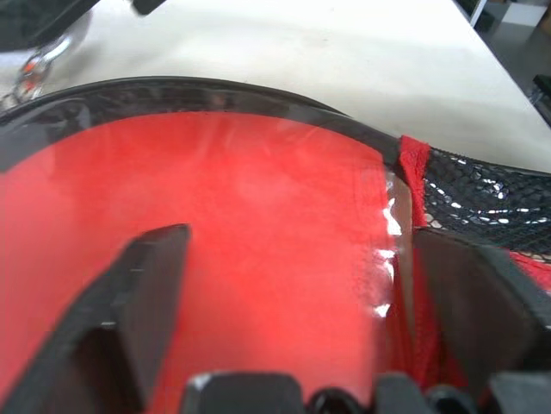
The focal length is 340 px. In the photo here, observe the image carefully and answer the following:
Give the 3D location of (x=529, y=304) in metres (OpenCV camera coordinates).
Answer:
(0.046, 0.017, 0.061)

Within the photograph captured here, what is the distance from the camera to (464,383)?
0.076 meters

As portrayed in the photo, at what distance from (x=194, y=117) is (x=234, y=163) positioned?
0.028 metres

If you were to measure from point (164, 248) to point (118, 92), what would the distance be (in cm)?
8.6

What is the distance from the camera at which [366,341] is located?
9.6cm

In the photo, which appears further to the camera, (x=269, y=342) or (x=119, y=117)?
(x=119, y=117)

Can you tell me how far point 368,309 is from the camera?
0.330 ft

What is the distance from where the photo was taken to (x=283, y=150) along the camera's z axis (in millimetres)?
136

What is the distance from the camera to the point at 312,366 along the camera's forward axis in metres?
0.091

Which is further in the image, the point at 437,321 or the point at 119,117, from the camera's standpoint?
the point at 119,117

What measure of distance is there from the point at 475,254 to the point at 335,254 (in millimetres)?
44

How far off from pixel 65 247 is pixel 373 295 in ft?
0.310

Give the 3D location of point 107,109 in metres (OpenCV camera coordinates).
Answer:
(-0.066, -0.040, 0.132)

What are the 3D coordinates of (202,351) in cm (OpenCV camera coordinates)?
(-2.0, 3.8, 9.1)

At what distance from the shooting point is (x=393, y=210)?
121 millimetres

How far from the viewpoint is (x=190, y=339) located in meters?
0.092

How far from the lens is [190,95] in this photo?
142 mm

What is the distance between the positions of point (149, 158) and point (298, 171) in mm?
56

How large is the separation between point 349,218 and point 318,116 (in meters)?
0.050

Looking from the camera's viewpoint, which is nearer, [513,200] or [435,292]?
[435,292]

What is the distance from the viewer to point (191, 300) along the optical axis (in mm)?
98
